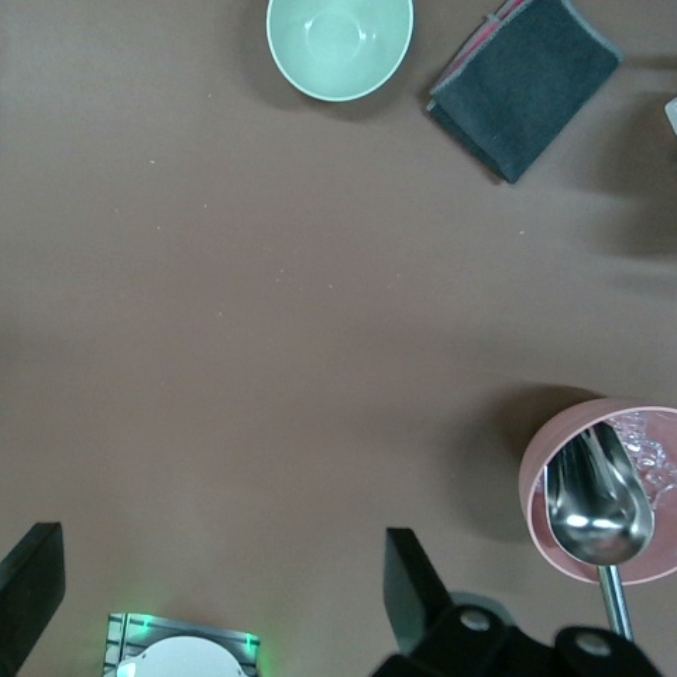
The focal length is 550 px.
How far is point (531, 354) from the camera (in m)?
0.582
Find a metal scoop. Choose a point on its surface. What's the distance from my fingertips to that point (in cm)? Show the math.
Where the fingertips would meet: at (228, 539), depth ≈ 16.4 cm
Metal scoop: at (597, 504), depth ≈ 55.4 cm
Ahead = object depth - fingertip depth = 55.4 - 16.4 = 39.0 cm
Right of the fingertips ≈ 35.1 cm
Down from the fingertips ≈ 10.8 cm
Straight-line distance = sqrt(ahead^2 + right^2 + down^2) = sqrt(39.0^2 + 35.1^2 + 10.8^2) = 53.6 cm
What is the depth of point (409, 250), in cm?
55.3
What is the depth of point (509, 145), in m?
0.507
